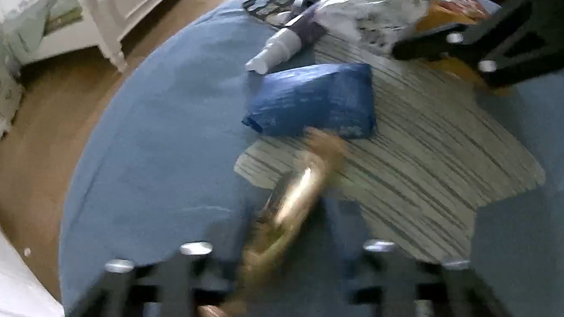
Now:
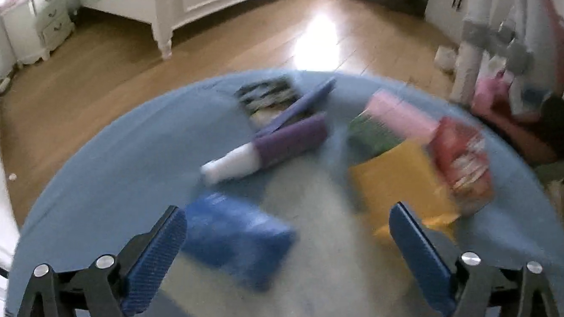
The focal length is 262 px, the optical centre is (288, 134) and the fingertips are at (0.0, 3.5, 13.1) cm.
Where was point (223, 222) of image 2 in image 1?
[308, 78]
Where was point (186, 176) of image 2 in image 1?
[231, 81]
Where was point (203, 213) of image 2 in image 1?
[280, 85]
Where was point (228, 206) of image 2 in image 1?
[301, 68]
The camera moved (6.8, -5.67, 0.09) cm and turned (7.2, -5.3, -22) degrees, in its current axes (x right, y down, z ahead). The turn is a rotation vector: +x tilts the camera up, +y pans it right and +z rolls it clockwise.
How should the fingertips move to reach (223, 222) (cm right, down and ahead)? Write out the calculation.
Match in image 1: (308, 78)
Lens distortion: small
Corrected for the turn = (308, 78) rotated by (-7.2, 5.3, 22) degrees = (345, 126)
Disparity in x = 345 - 223 = 122 px
Pixels from centre = 345 - 288 = 57 px
Depth = (focal length × move right - pixels from centre × move ahead) / disparity = (262 × 6.8 - 57 × 0.09) / 122 = (1781.6 - 5.13) / 122 = 1776.47 / 122 = 14.6 cm
Right of the camera ≈ -3.8 cm
Down from the camera ≈ 5.2 cm
From the fingertips = (right, down, depth) - fingertips = (-3.8, 5.2, 14.6) - (0.0, 3.5, 13.1) = (-3.8, 1.7, 1.5) cm
Is that point where the fingertips would close? no
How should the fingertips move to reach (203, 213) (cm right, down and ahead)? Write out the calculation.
Match in image 1: (280, 85)
Lens distortion: small
Corrected for the turn = (280, 85) rotated by (-7.2, 5.3, 22) degrees = (316, 123)
Disparity in x = 316 - 203 = 113 px
Pixels from centre = 316 - 288 = 28 px
Depth = (focal length × move right - pixels from centre × move ahead) / disparity = (262 × 6.8 - 28 × 0.09) / 113 = (1781.6 - 2.52) / 113 = 1779.08 / 113 = 15.7 cm
Right of the camera ≈ -5.5 cm
Down from the camera ≈ 5.1 cm
From the fingertips = (right, down, depth) - fingertips = (-5.5, 5.1, 15.7) - (0.0, 3.5, 13.1) = (-5.5, 1.6, 2.6) cm
Is that point where the fingertips would close? no
